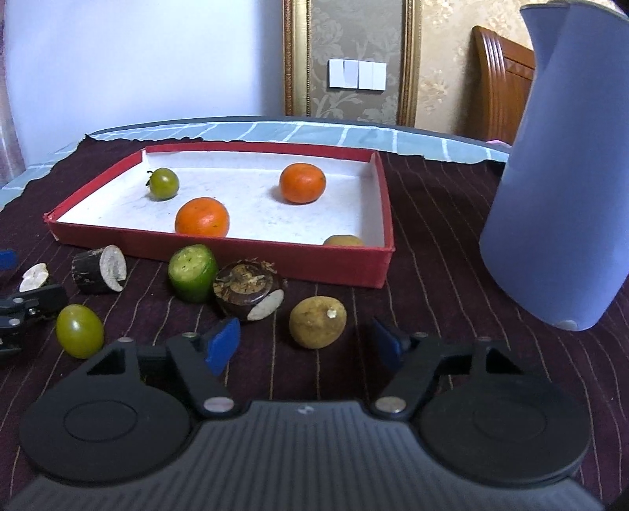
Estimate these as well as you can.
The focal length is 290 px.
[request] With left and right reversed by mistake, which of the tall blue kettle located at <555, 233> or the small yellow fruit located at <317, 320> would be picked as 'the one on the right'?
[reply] The small yellow fruit.
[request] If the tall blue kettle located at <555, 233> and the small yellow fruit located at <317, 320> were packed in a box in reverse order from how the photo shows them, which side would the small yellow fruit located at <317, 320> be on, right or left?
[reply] Right.
